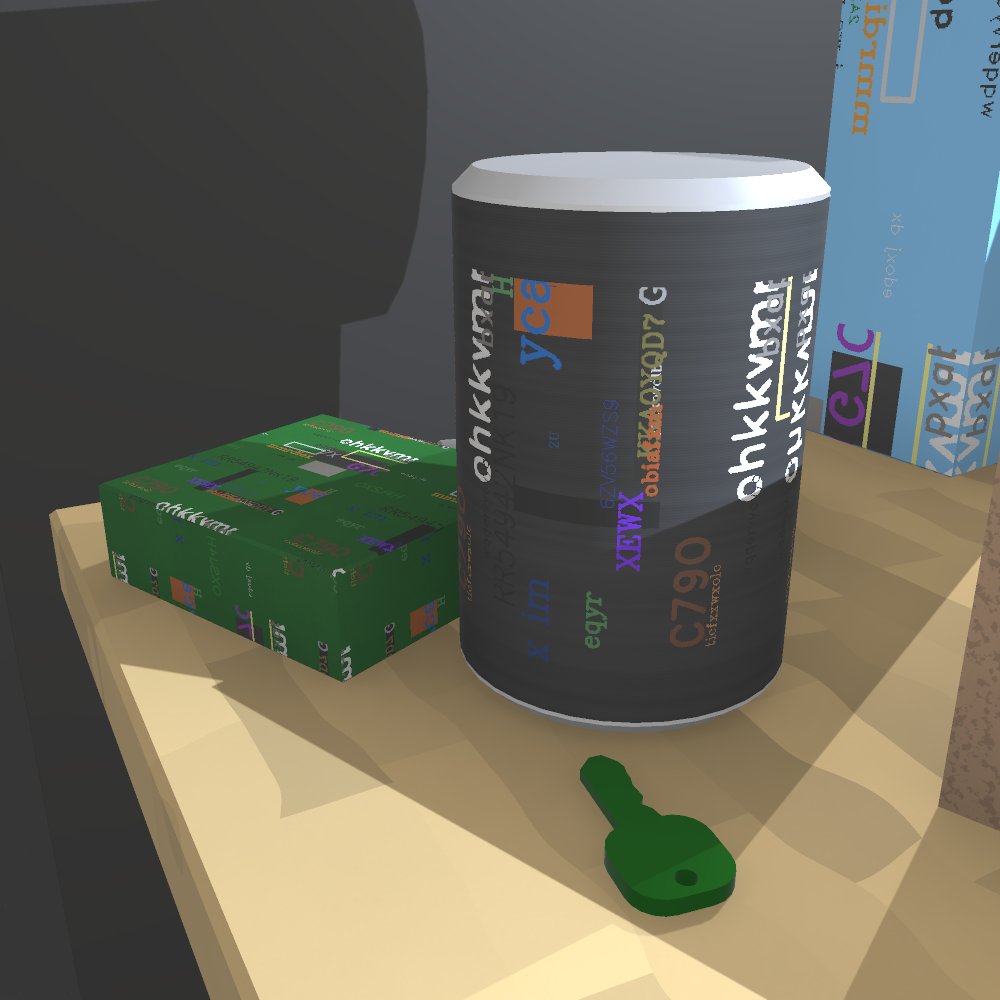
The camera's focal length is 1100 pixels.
**Question:** how much further is the box at [298, 539] than the key at [656, 848] from the cam
Reply in plain English.
**Answer:** The depth of the box at [298, 539] minus the depth of the key at [656, 848] comes out to 63 millimetres.

**Question:** Find the depth of the spot at [300, 440]. Reply in plain English.
**Answer:** The image puts the spot at [300, 440] at a depth of 318 millimetres.

**Question:** For the can at [631, 426] and the spot at [371, 616], whose distance to the camera is larger? Reply in plain English.
**Answer:** Of the can at [631, 426] and the spot at [371, 616], the more distant from the viewpoint is the spot at [371, 616].

**Question:** I'd like the distance from the camera to the spot at [710, 278]. Reply in plain English.
**Answer:** The distance from the camera to the spot at [710, 278] is 189 millimetres.

**Question:** Estimate depth: the spot at [565, 186]. Reply in plain English.
**Answer:** In this image, the depth of the spot at [565, 186] is roughly 189 millimetres.

**Question:** From the camera, how far is the spot at [531, 679]? Reply in plain English.
**Answer:** The spot at [531, 679] sits 225 millimetres from the camera.

**Question:** Camera distance of the spot at [719, 545]? Reply in plain English.
**Answer:** Measured from the camera, the spot at [719, 545] is 210 millimetres away.

**Question:** I'm checking: the spot at [619, 293] further than 84 millimetres from the camera?
**Answer:** Yes

